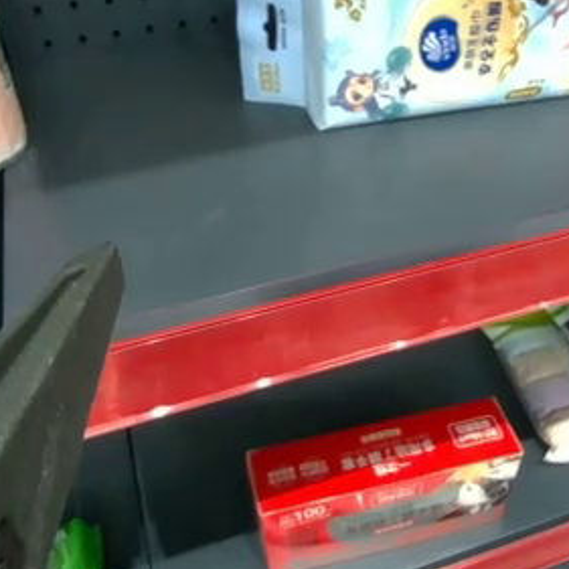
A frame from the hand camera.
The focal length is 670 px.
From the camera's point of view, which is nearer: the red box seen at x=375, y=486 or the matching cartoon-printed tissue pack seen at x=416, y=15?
The matching cartoon-printed tissue pack.
